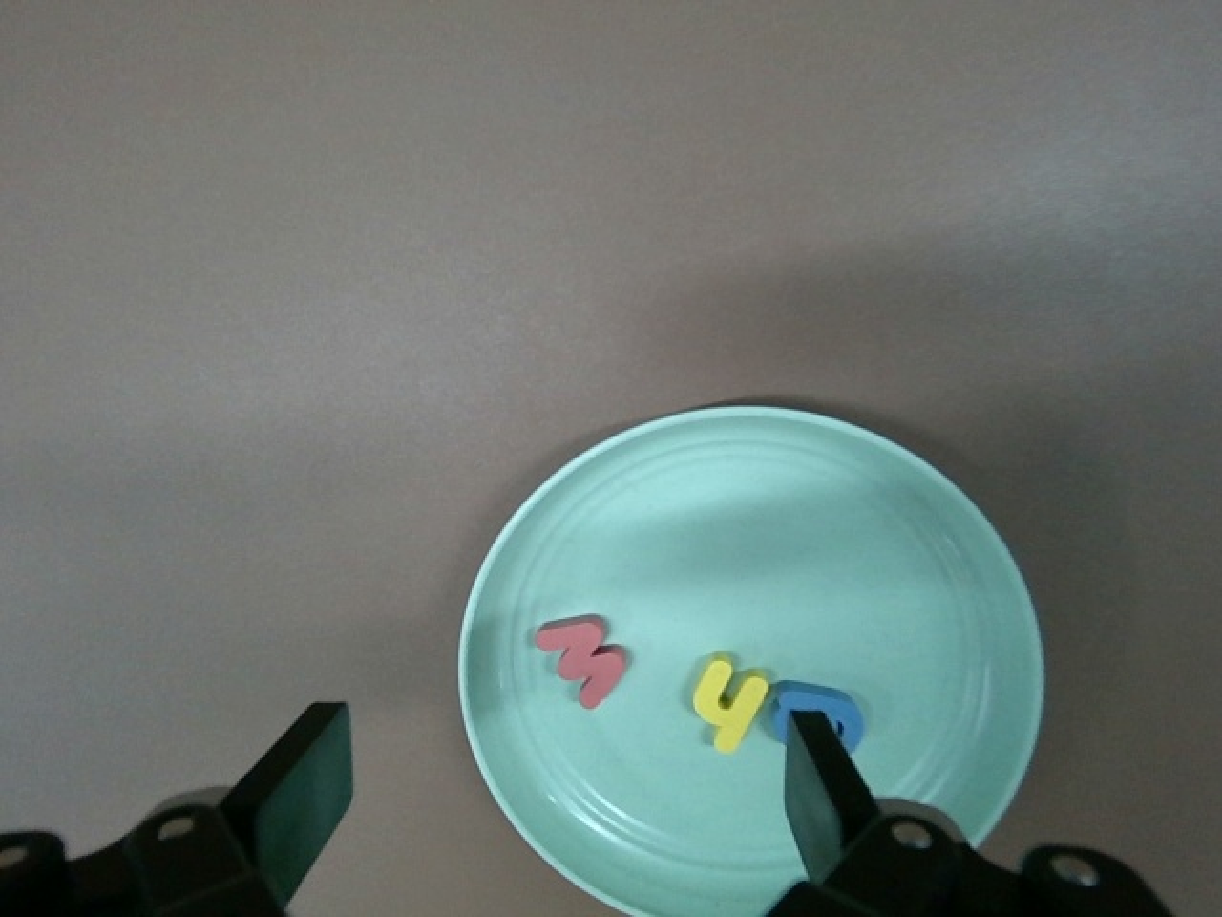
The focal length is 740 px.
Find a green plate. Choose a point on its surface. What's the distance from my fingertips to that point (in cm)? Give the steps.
Where the fingertips would meet: pixel (570, 746), depth ≈ 16.4 cm
Green plate: pixel (919, 556), depth ≈ 26.0 cm
Forward = object depth − fingertip depth = 26.0 − 16.4 = 9.6 cm
Right of the fingertips ≈ 11.7 cm
Down from the fingertips ≈ -3.1 cm
Total distance = √(forward² + right² + down²) = √(9.6² + 11.7² + (-3.1)²) = 15.4 cm
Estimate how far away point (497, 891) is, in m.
0.31
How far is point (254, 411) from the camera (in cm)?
28.2
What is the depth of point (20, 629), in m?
0.31
